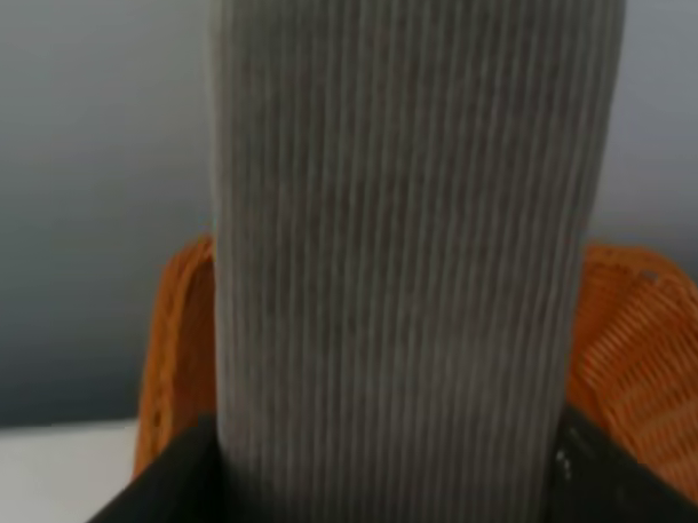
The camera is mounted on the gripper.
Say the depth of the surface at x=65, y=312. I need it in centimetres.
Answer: 46.8 cm
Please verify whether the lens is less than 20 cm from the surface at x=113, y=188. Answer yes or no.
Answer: no
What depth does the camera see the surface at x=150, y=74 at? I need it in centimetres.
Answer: 36.2 cm
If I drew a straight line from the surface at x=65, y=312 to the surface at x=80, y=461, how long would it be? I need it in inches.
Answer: 4.8 in
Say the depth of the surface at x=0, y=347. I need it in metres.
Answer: 0.453 m
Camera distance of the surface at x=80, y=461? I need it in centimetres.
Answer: 38.2 cm
